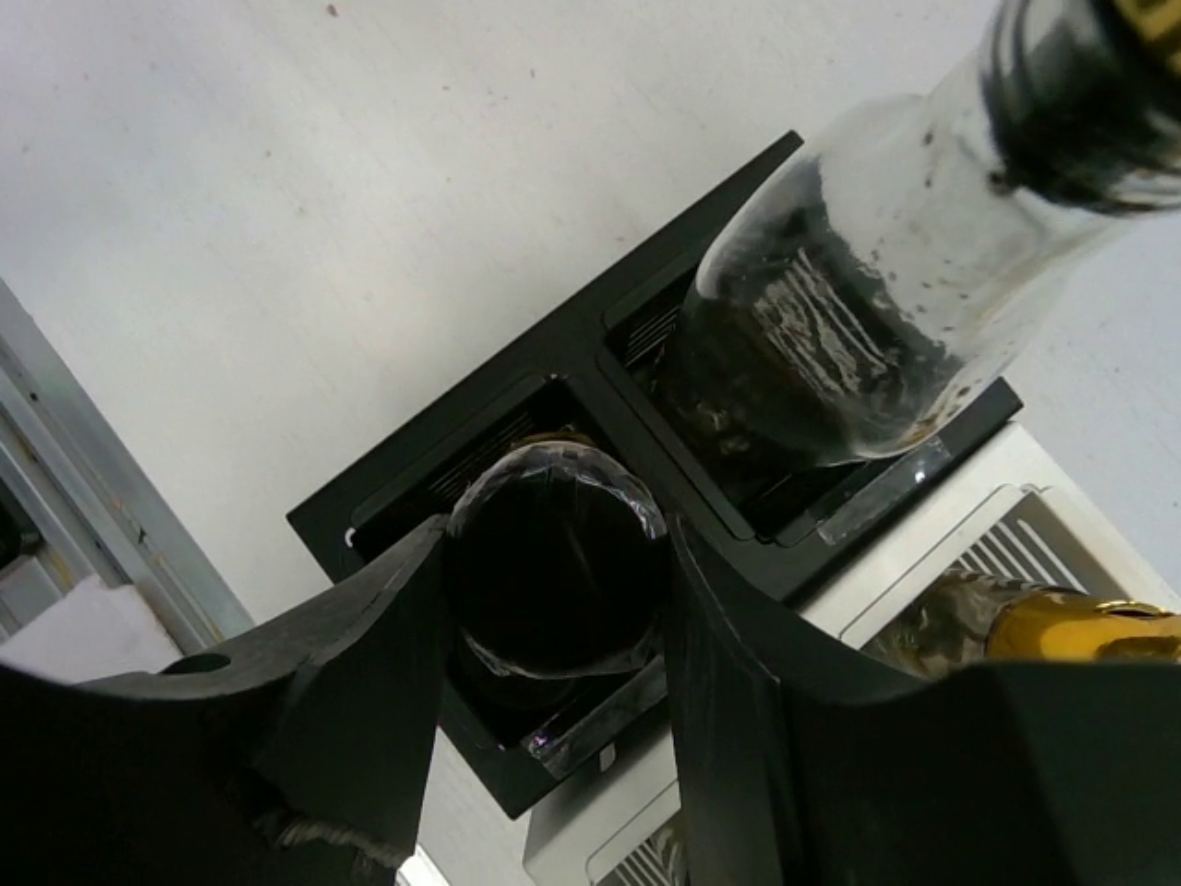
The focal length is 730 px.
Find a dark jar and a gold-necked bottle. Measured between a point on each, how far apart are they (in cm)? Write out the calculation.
Dark jar: pixel (554, 587), depth ≈ 13.2 cm
Gold-necked bottle: pixel (1089, 628), depth ≈ 17.0 cm
Offset in the image plane ≈ 12.7 cm
Depth offset = 17.0 - 13.2 = 3.8 cm
Total distance = √(offset in the image plane² + depth offset²) = √(12.7² + 3.8²) = 13.3 cm
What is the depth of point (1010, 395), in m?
0.208
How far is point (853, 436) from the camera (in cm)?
13.6
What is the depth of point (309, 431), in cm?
33.8
